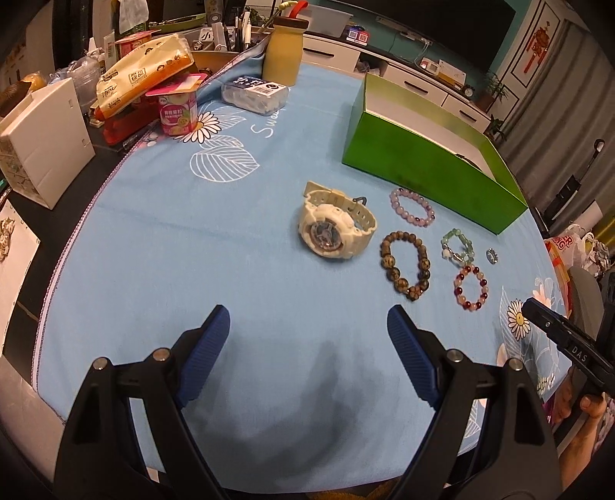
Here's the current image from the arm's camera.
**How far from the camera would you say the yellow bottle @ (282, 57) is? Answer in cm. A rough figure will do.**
Roughly 32 cm

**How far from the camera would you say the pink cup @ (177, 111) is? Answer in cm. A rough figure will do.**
Roughly 21 cm

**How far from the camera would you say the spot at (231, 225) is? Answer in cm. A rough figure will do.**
Roughly 19 cm

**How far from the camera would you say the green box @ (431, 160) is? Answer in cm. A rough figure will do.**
Roughly 23 cm

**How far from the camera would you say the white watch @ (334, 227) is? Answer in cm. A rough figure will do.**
Roughly 17 cm

